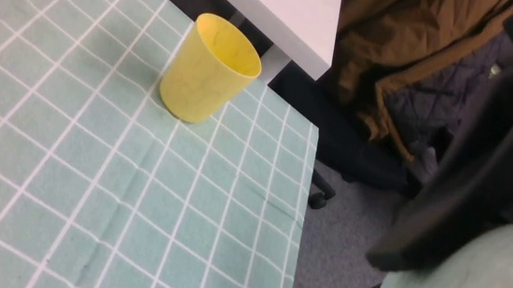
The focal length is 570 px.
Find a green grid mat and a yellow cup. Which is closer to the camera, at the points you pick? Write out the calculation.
Green grid mat: at (56, 228), depth ~ 40.1 cm
Yellow cup: at (207, 67), depth ~ 50.8 cm
Depths: 40.1 < 50.8
Closer to the camera: green grid mat
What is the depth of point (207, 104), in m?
0.546
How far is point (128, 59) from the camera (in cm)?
56.4
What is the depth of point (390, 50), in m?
1.480
